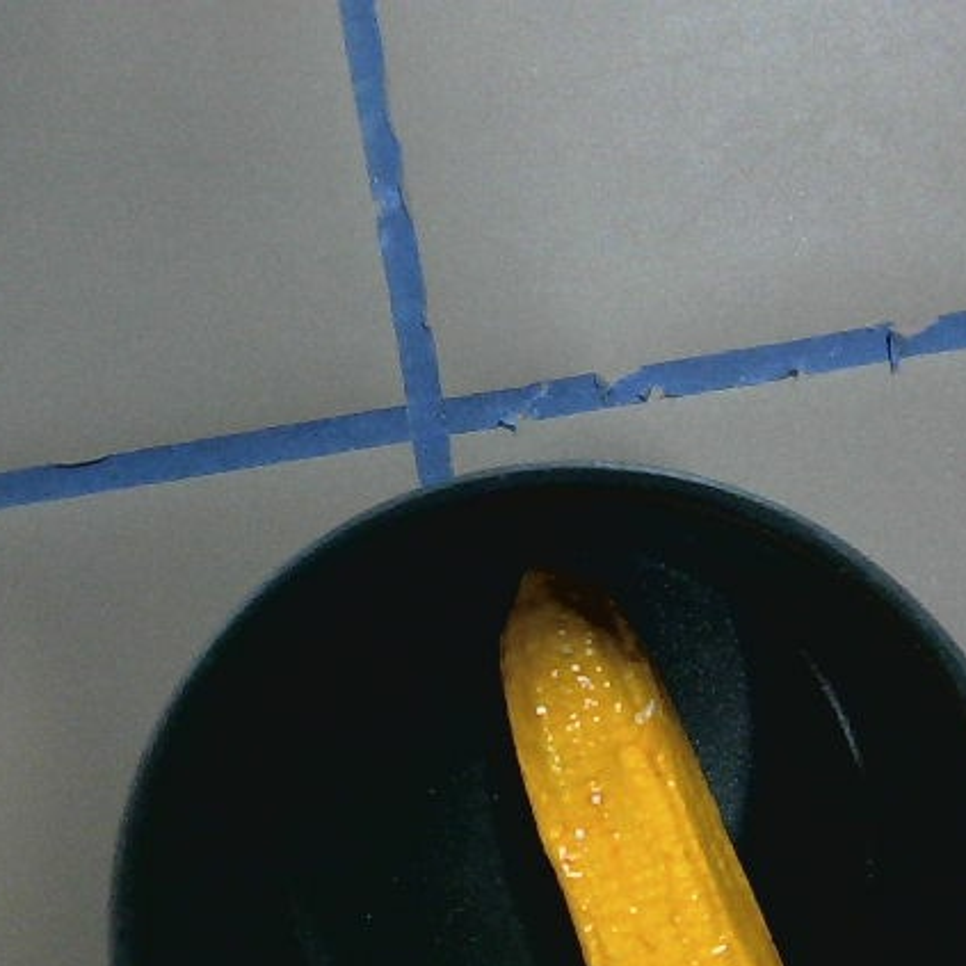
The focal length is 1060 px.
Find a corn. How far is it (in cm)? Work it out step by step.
Location: (683, 964)
Opposite edges: (556, 868), (717, 811)
Size in pixels = sqrt((717 - 556)**2 + (868 - 811)**2) = 171 px
True size ~ 4.0 cm
Distance from the camera = focal length * true size / size in pixels = 1060 * 4.0 / 171 = 24.8 cm
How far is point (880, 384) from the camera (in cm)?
28.2
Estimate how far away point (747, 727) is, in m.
0.274
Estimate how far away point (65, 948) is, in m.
0.286
